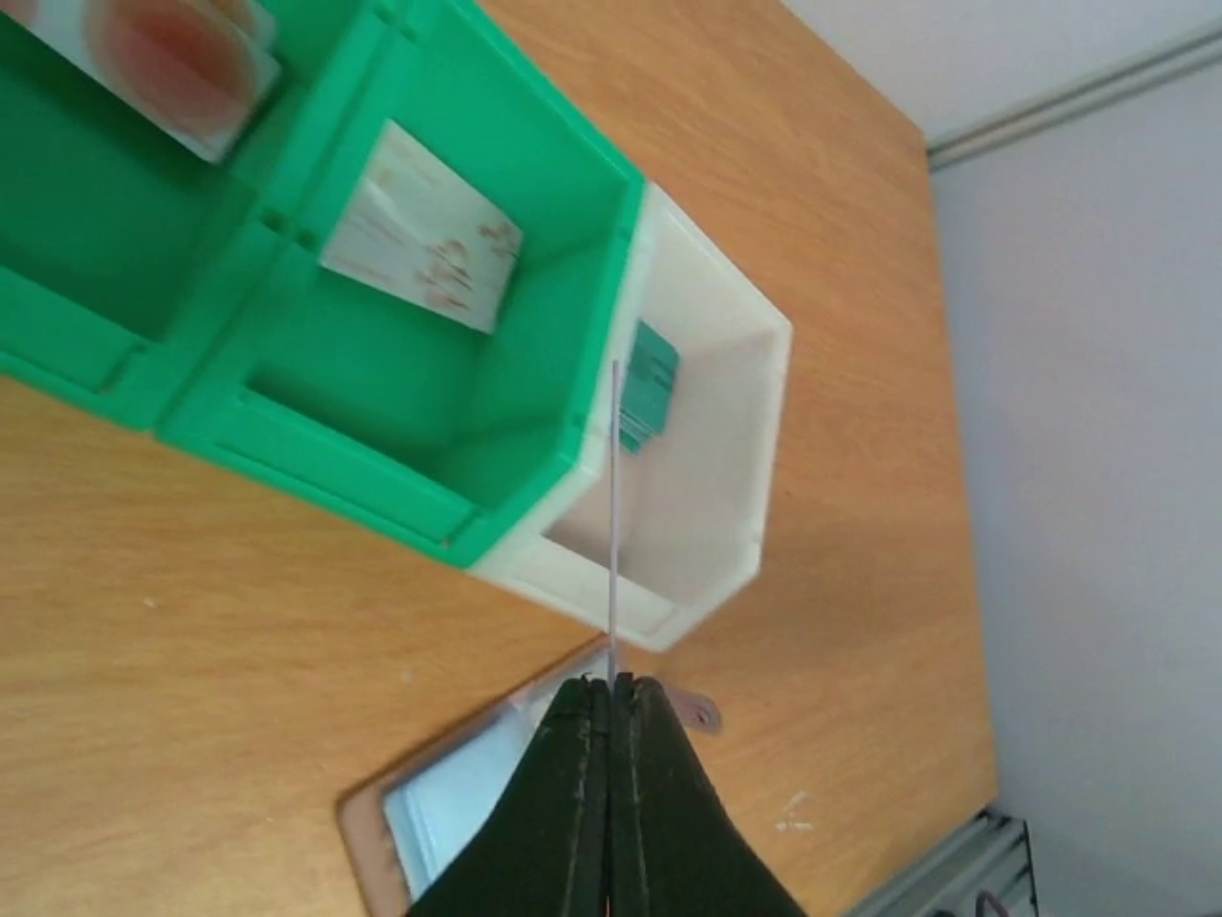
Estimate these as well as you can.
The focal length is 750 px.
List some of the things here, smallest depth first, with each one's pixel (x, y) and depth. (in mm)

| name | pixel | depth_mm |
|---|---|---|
| green plastic bin | [125, 255] | 247 |
| white printed packet | [186, 65] | 253 |
| brown tray | [373, 854] | 278 |
| white printed packet | [411, 230] | 314 |
| green plastic bin | [434, 434] | 321 |
| white plastic bin | [694, 501] | 379 |

